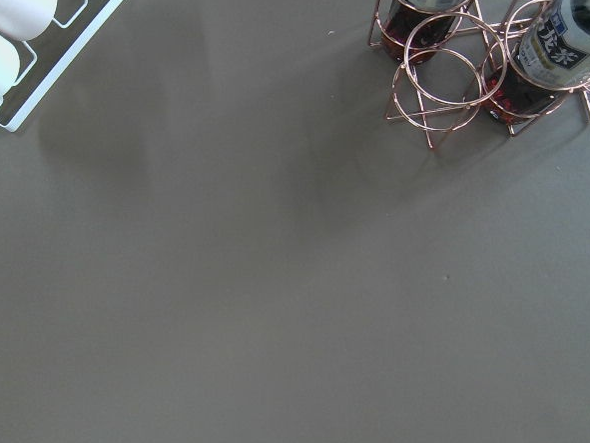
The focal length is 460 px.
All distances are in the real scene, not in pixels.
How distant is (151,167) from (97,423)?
0.260 metres

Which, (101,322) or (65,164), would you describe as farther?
(65,164)

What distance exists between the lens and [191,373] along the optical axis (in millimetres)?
454

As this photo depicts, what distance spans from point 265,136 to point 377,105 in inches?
5.00

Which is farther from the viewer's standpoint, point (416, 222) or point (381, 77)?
point (381, 77)

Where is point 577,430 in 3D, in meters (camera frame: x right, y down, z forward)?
(0.266, 0.197, 0.432)

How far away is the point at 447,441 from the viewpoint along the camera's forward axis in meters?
0.434

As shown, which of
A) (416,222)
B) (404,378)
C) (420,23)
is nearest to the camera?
(420,23)

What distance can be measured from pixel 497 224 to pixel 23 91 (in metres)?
0.530

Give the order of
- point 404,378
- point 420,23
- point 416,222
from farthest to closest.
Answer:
point 416,222 > point 404,378 > point 420,23

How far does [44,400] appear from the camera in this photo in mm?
453

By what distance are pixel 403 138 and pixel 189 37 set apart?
0.266m

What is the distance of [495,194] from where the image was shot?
48.0 cm

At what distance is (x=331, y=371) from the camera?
1.478ft

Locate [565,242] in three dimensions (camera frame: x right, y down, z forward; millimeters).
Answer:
(274, 21, 468)

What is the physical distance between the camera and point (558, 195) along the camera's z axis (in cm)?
47.8

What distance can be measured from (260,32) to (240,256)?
254 mm

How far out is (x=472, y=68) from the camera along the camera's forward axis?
479 millimetres

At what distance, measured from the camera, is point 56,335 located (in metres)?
0.465

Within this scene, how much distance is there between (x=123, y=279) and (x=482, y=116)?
0.415 metres

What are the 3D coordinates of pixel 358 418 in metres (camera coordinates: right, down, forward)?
(0.061, 0.187, 0.441)

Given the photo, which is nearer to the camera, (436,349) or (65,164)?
(436,349)

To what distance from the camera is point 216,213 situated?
48.5 centimetres
